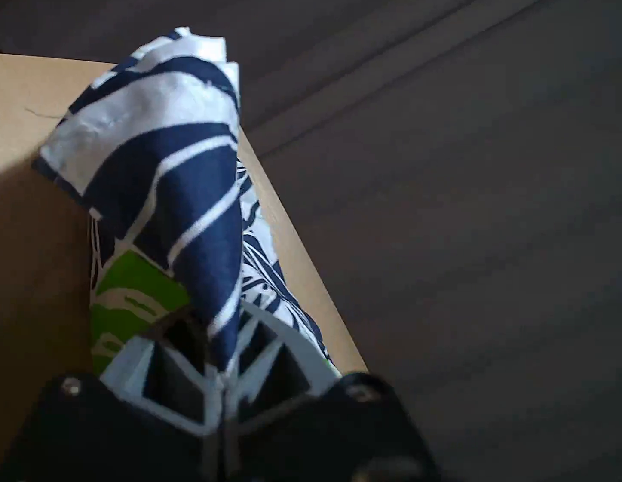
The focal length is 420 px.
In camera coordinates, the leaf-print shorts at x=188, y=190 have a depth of 91 millimetres.
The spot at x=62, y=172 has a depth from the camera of 92 millimetres.
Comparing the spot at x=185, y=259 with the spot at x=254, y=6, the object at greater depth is the spot at x=254, y=6.
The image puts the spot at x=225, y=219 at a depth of 96 millimetres.
